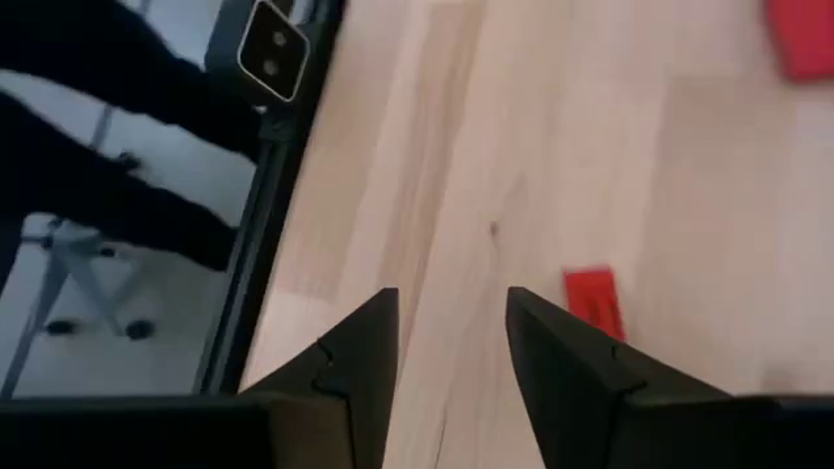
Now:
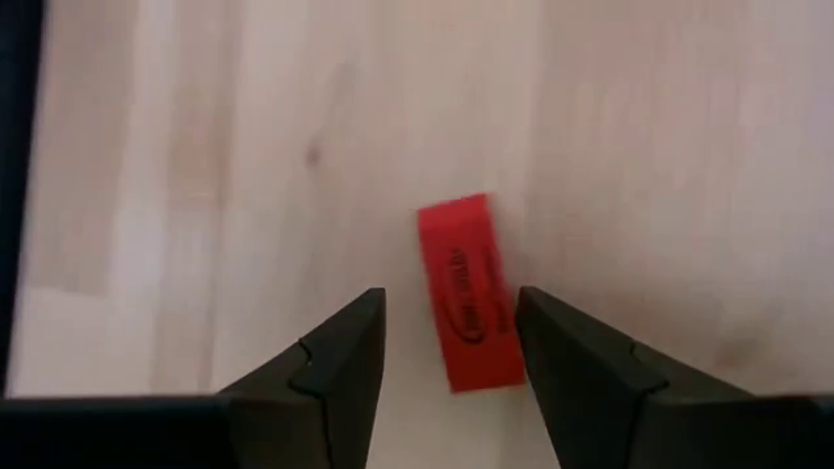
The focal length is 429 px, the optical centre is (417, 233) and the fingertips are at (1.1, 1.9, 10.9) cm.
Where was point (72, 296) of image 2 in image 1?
[307, 299]
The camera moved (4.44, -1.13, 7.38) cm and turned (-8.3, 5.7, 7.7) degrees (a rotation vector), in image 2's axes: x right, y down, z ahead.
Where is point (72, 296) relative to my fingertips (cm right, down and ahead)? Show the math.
Match in image 1: (307, 299)
Lens distortion: small
Corrected for the turn = (307, 299) rotated by (8.3, -5.7, -7.7) degrees = (268, 255)
Parallax in x = 268 − 72 = 196 px
Pixels from centre = 268 − 417 = -149 px
Depth = (focal length × move right − pixels from centre × move ahead) / parallax = (429 × 4.44 − (-149) × 7.38) / 196 = (1904.76 − (-1099.62)) / 196 = 3004.38 / 196 = 15.3 cm
Right of the camera = (x − centre x) × depth / focal length = (72 − 417) × 15.3 / 429 = -12.3 cm
Down from the camera = (y − centre y) × depth / focal length = (296 − 233) × 15.3 / 429 = 2.2 cm
Offset = (right, down, depth) − fingertips = (-12.3, 2.2, 15.3) − (1.1, 1.9, 10.9) = (-13.4, 0.3, 4.4) cm
Would closing now pinch that exact spot? no
